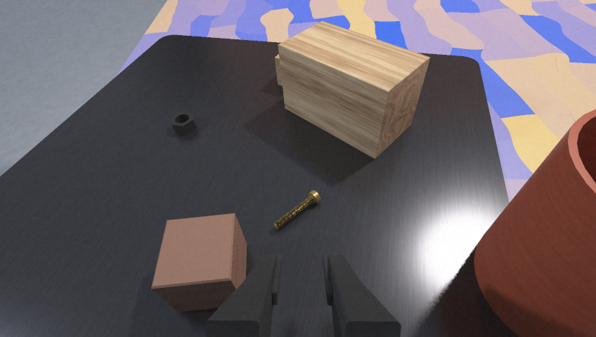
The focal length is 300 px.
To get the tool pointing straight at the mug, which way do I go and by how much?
right by 10.1 cm, up by 1.4 cm
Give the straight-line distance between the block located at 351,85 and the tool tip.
13.4 cm
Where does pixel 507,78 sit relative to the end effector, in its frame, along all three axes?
right by 21.1 cm, up by 8.3 cm, forward by 20.6 cm
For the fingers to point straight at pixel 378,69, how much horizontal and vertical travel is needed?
right by 5.4 cm, up by 8.7 cm
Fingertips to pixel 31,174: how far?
26.0 cm
